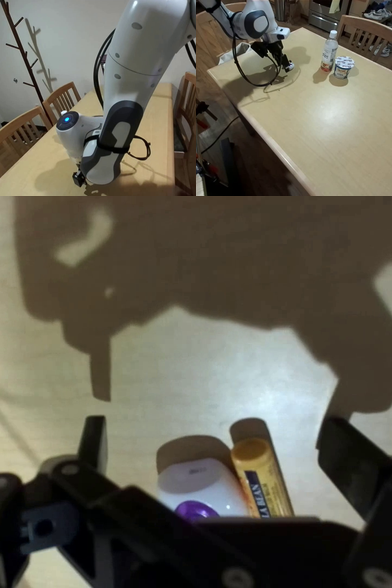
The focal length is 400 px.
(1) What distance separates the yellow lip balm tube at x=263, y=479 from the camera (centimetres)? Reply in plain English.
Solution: The distance from the camera to the yellow lip balm tube at x=263, y=479 comes out to 16.3 centimetres.
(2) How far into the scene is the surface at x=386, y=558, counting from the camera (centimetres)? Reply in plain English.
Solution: The surface at x=386, y=558 sits 8.0 centimetres from the camera.
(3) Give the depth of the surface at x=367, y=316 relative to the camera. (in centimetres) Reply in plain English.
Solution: The surface at x=367, y=316 is at a depth of 14.3 centimetres.
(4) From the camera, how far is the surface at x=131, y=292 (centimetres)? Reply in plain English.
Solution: The estimated depth of the surface at x=131, y=292 from the camera is 14.5 centimetres.
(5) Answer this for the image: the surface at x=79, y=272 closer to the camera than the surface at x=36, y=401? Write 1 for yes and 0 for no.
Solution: 1
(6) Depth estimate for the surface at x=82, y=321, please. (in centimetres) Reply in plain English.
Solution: The distance from the camera to the surface at x=82, y=321 comes out to 15.2 centimetres.
